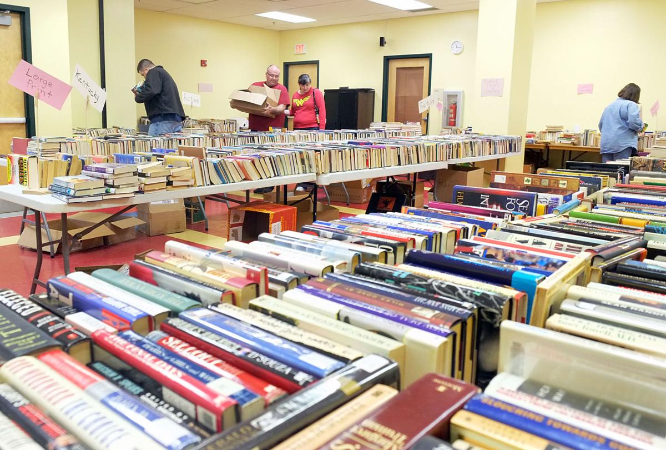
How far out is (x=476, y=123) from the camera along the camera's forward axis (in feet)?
21.8

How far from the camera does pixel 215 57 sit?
452 inches

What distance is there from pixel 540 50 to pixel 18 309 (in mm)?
9821

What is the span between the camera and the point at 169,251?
136 centimetres

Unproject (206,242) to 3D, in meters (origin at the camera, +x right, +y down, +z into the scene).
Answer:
(-1.13, 0.16, 4.91)

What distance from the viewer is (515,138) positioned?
635 centimetres

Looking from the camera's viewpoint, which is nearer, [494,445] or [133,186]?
[494,445]

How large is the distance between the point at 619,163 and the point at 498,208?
2.55 metres

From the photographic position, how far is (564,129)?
930 centimetres

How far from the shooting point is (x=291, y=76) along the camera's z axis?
12781 millimetres

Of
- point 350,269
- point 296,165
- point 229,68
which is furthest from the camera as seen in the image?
point 229,68

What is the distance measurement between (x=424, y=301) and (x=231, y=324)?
36 centimetres

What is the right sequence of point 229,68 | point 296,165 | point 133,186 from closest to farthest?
point 133,186, point 296,165, point 229,68

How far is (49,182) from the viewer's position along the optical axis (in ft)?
11.0

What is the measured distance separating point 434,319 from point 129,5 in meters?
8.06

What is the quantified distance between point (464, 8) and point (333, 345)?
9.90m

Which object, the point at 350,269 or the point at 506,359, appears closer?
the point at 506,359

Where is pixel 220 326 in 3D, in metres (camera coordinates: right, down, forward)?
(-0.19, 0.17, 0.94)

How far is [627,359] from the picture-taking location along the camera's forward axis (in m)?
0.80

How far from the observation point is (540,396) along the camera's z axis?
0.83 meters

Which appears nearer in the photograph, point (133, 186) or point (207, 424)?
point (207, 424)

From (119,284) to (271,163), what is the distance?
286 cm

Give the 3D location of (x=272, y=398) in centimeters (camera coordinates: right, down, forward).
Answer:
(-8, 24, 75)
